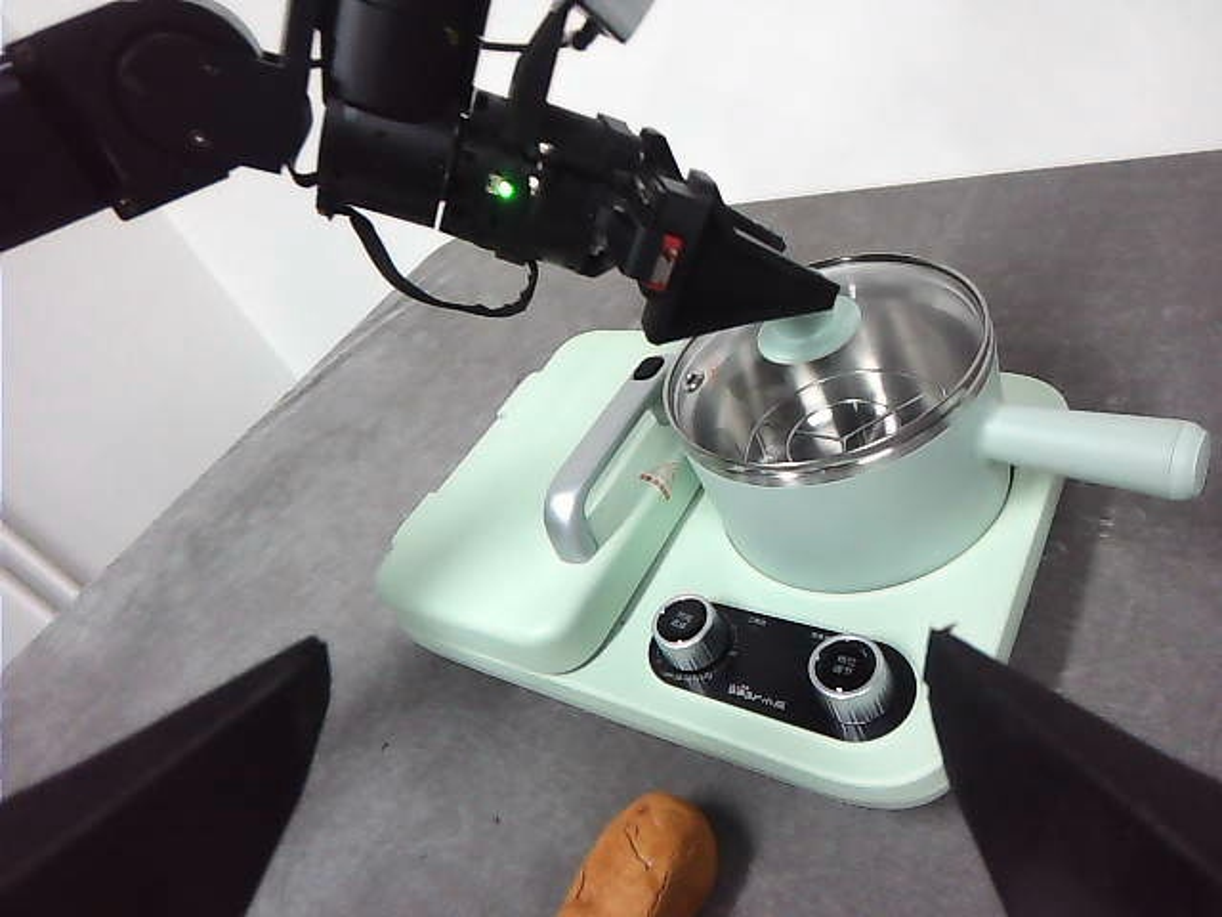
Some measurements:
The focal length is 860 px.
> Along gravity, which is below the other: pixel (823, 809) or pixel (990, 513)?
pixel (823, 809)
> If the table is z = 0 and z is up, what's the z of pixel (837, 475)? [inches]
5.4 inches
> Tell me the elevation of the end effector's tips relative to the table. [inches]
12.0 inches
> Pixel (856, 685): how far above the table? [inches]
2.8 inches
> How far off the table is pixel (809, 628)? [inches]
2.3 inches
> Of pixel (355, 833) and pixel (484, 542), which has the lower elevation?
pixel (355, 833)
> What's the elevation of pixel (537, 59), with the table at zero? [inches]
12.7 inches
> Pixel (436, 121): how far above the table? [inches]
12.6 inches
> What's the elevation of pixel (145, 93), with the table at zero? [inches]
14.6 inches
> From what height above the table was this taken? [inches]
15.7 inches
